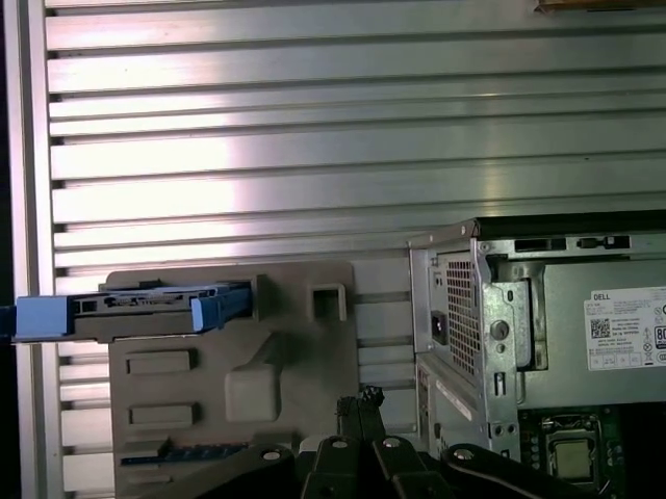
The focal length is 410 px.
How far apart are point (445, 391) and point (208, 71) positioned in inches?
13.30

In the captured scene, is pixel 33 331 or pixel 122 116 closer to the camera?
pixel 33 331

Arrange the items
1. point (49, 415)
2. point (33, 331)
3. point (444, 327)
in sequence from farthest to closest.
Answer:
1. point (49, 415)
2. point (444, 327)
3. point (33, 331)

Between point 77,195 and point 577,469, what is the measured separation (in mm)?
504

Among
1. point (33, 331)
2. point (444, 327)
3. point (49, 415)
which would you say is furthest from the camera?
point (49, 415)

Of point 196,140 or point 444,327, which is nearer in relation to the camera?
point 444,327

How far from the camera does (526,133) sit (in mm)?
382

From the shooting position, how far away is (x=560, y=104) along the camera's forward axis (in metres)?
0.383

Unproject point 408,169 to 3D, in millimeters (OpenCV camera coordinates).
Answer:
(69, -77, 378)

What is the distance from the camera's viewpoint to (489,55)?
38.2cm

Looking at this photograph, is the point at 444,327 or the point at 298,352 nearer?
the point at 444,327

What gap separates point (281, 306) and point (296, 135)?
6.13 inches

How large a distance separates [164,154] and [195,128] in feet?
0.119

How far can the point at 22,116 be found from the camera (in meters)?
0.371

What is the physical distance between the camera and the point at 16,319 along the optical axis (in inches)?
8.28

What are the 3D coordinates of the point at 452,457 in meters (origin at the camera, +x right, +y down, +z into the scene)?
(0.031, 0.054, 0.108)

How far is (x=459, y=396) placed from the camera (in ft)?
0.805

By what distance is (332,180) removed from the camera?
0.377 m

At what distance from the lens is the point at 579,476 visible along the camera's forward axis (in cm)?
35.2

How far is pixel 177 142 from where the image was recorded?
0.375 meters

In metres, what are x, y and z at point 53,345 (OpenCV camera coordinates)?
(-0.252, 0.082, 0.366)

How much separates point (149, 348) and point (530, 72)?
431mm

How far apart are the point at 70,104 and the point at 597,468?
0.572 meters
